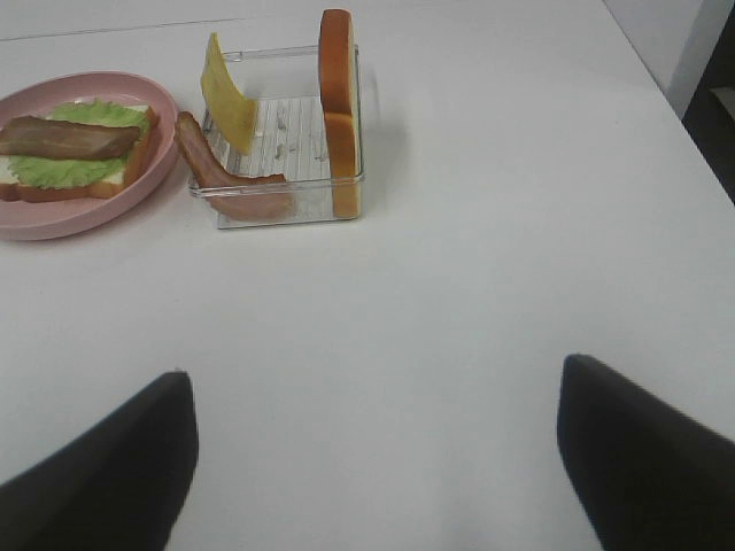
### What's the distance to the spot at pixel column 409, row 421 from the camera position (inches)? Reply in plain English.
By my estimate, the spot at pixel column 409, row 421 is 13.7 in from the camera.

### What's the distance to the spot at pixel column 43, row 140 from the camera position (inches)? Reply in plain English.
By my estimate, the spot at pixel column 43, row 140 is 19.3 in from the camera.

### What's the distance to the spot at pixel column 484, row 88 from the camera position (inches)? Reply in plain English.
By my estimate, the spot at pixel column 484, row 88 is 22.1 in from the camera.

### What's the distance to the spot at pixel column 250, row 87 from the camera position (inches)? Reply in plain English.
By my estimate, the spot at pixel column 250, row 87 is 22.2 in from the camera.

